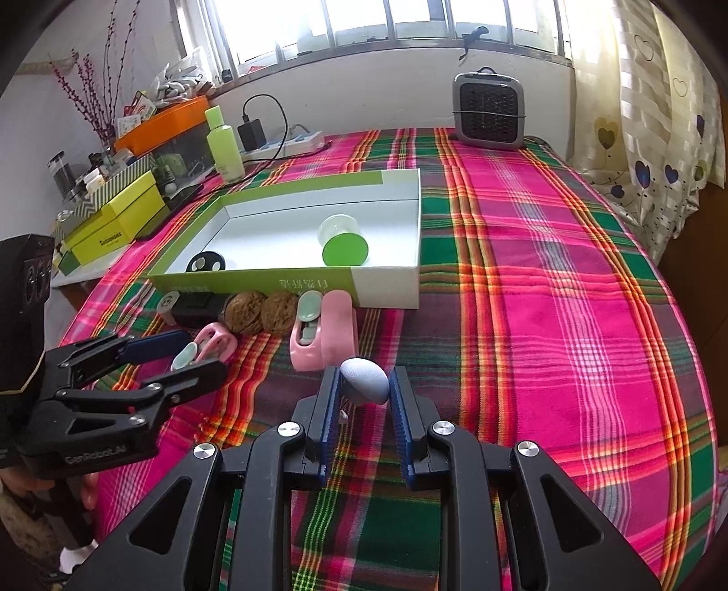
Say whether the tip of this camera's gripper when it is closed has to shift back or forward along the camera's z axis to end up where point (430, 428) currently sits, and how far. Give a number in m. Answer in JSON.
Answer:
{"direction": "back", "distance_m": 0.052}

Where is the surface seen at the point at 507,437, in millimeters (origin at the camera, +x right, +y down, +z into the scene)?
(71, 64, 112)

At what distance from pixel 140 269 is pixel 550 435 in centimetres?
46.4

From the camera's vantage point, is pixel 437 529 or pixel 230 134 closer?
pixel 437 529

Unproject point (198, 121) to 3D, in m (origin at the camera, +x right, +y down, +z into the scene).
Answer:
(-0.414, -0.467, 0.507)

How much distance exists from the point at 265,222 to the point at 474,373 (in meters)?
0.262

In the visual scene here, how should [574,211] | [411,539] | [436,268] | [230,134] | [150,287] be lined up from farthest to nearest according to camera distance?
[230,134], [150,287], [574,211], [436,268], [411,539]

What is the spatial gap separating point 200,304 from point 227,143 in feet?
1.223

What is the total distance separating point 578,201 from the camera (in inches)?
9.46

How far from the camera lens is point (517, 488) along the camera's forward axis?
0.053 metres

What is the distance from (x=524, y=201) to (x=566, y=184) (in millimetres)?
111

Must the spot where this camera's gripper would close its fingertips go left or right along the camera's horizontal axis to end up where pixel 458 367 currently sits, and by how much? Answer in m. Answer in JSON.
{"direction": "right", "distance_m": 0.052}

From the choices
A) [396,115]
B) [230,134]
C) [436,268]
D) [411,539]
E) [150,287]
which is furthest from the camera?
[396,115]

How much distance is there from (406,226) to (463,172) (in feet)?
0.487

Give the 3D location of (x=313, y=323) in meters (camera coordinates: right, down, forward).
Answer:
(-0.027, 0.011, 0.157)

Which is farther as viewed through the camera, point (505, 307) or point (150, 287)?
point (150, 287)

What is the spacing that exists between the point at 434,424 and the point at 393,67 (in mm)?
694

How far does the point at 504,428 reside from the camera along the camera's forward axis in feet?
0.377

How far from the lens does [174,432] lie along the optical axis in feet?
0.456

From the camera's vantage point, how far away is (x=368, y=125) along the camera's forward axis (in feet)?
1.905

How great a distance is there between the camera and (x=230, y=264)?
0.248 metres

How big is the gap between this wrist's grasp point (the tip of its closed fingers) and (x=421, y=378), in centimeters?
3.4

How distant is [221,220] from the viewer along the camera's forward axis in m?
0.305

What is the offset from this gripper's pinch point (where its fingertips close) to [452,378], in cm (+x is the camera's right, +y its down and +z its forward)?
(4.7, 0.2, 1.1)

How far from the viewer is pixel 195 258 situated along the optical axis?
0.224m

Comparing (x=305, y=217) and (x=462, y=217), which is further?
(x=305, y=217)

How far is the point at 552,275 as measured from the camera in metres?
0.173
